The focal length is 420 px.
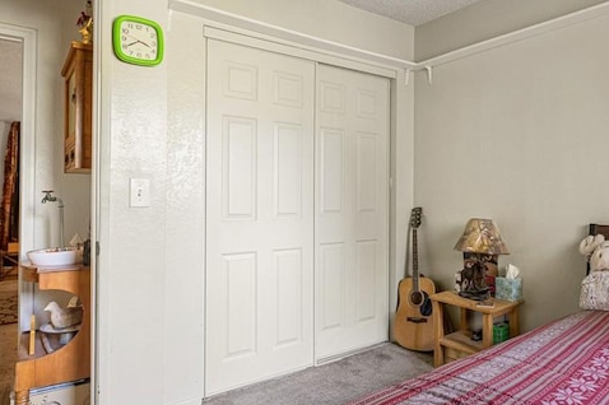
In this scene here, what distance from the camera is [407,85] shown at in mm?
3295

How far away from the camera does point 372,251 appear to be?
3.23 meters

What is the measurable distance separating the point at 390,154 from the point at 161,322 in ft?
6.92

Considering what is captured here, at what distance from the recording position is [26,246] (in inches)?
96.1

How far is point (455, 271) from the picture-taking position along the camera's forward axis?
302 cm

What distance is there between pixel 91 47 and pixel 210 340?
5.50 ft

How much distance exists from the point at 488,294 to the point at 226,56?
2174mm

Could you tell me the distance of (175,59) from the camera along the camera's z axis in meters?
2.29

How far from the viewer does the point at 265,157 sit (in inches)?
105

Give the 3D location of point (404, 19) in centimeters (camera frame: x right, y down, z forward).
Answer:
(77, -141, 316)

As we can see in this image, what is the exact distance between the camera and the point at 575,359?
4.49 ft

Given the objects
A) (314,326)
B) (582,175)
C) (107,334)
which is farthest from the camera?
(314,326)

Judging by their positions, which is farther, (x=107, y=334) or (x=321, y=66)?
(x=321, y=66)

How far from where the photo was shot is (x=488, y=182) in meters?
2.80

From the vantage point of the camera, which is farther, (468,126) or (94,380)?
(468,126)

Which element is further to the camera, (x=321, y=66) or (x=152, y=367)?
(x=321, y=66)

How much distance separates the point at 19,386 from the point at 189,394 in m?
0.80

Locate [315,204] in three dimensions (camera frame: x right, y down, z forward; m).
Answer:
(0.08, 0.01, 2.89)

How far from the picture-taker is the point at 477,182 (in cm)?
287

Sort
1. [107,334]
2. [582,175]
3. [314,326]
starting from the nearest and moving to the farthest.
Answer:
1. [107,334]
2. [582,175]
3. [314,326]

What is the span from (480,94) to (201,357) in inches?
96.2

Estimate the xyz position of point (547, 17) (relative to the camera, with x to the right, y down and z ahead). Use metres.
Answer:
(1.47, -1.12, 2.45)

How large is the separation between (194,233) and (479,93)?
2094mm
